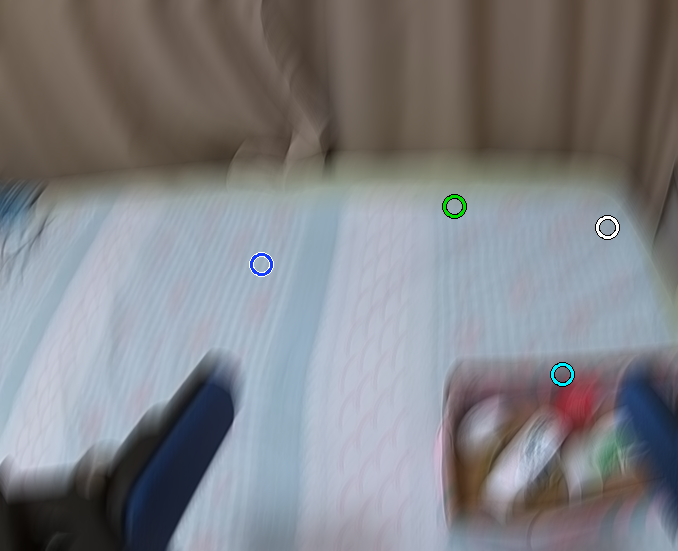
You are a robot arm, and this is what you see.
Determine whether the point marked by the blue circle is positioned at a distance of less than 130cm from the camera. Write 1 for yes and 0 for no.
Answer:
1
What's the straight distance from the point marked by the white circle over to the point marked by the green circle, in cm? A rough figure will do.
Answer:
30cm
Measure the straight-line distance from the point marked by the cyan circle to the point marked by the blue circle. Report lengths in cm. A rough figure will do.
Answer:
55cm
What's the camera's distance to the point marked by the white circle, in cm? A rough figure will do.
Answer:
72cm
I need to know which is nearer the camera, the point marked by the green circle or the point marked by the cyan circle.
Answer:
The point marked by the cyan circle
